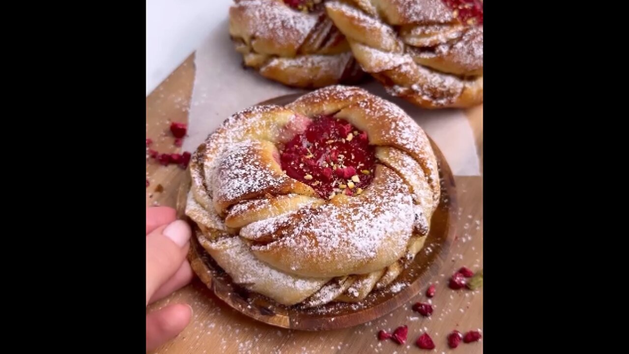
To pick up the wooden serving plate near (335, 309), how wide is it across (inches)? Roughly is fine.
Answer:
Approx. 5 inches
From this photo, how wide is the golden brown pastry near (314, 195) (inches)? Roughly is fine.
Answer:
Approx. 5 inches
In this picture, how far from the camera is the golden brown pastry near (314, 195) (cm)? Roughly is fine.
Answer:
Approx. 41 centimeters
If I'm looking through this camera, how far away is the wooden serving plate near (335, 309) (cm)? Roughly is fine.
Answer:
Approx. 40 centimeters
